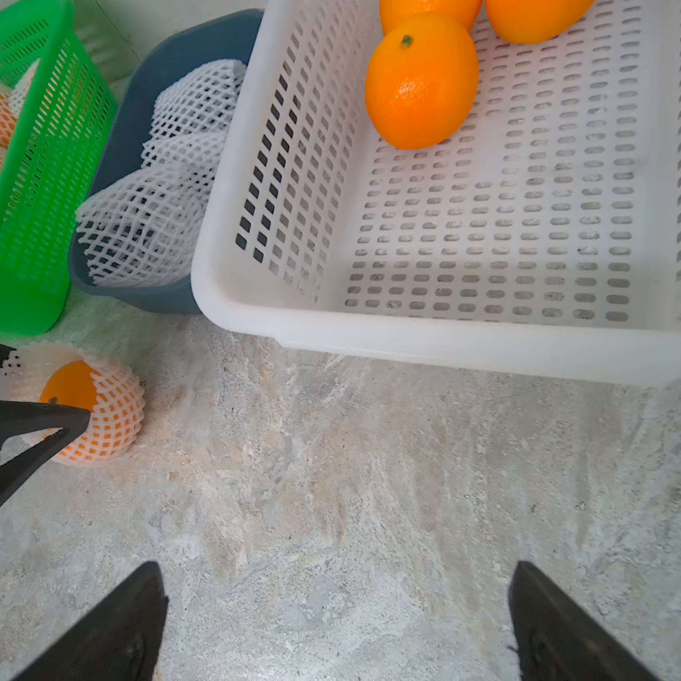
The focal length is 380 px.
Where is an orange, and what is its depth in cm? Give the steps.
Pixel: (425, 67)
Edges: (366, 81), (478, 81)
Size in pixels = 478 − 366 = 112 px
Physical size ≈ 7.4 cm
Distance from the camera = focal length × physical size / size in pixels = 380 × 7.4 / 112 = 25.1 cm
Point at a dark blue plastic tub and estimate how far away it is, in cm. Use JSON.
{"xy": [221, 38], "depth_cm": 34.6}
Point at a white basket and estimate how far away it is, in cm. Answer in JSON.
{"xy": [644, 211], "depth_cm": 22.4}
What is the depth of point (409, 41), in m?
0.25
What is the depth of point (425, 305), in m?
0.26
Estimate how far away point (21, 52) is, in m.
0.47
